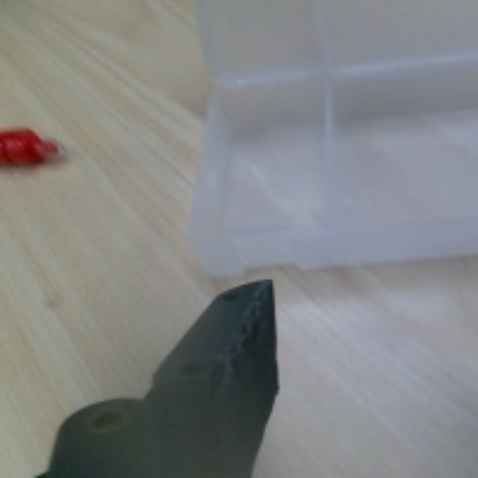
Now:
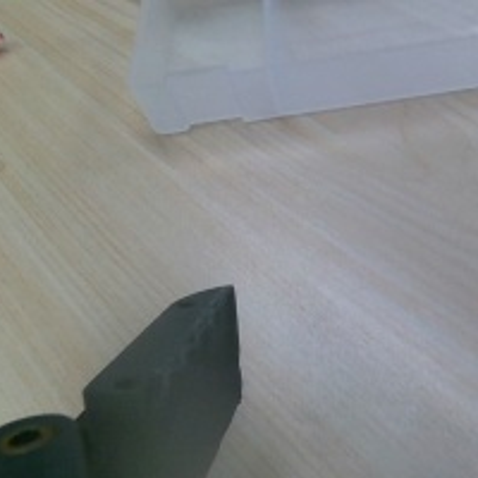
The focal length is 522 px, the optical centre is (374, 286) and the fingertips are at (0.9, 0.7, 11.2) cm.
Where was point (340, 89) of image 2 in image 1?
[399, 247]
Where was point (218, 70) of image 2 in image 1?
[277, 227]
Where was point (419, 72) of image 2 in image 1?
out of view
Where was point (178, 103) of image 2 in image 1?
[235, 251]
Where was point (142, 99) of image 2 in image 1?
[199, 247]
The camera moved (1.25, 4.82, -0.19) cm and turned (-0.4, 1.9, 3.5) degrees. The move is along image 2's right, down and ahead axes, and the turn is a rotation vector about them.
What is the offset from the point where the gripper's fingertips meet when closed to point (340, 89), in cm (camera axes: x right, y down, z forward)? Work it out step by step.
In image 1: (399, 247)
Lens distortion: small
Without the rotation = (399, 247) rotated by (0.4, -1.9, -3.5) degrees = (379, 242)
Shift in y = 242 - 89 = 153 px
Pixels from centre = 242 - 286 = -44 px
Depth = (focal length × move down - pixels from centre × move ahead) / shift = (522 × 4.82 - (-44) × (-0.19)) / 153 = (2516.04 - 8.36) / 153 = 2507.68 / 153 = 16.4 cm
Right of the camera = (x - centre x) × depth / focal length = (340 - 374) × 16.4 / 522 = -1.1 cm
Down from the camera = (y - centre y) × depth / focal length = (89 - 286) × 16.4 / 522 = -6.2 cm
From the fingertips = (right, down, depth) - fingertips = (-1.1, -6.2, 16.4) - (0.9, 0.7, 11.2) = (-2.0, -6.9, 5.2) cm
Between the fingers? no
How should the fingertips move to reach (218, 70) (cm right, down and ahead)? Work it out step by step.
In image 1: (277, 227)
Lens distortion: small
Without the rotation = (277, 227) rotated by (0.4, -1.9, -3.5) degrees = (255, 230)
Shift in y = 230 - 70 = 160 px
Pixels from centre = 230 - 286 = -56 px
Depth = (focal length × move down - pixels from centre × move ahead) / shift = (522 × 4.82 - (-56) × (-0.19)) / 160 = (2516.04 - 10.64) / 160 = 2505.4 / 160 = 15.7 cm
Right of the camera = (x - centre x) × depth / focal length = (218 - 374) × 15.7 / 522 = -4.7 cm
Down from the camera = (y - centre y) × depth / focal length = (70 - 286) × 15.7 / 522 = -6.5 cm
From the fingertips = (right, down, depth) - fingertips = (-4.7, -6.5, 15.7) - (0.9, 0.7, 11.2) = (-5.6, -7.2, 4.5) cm
Between the fingers? no
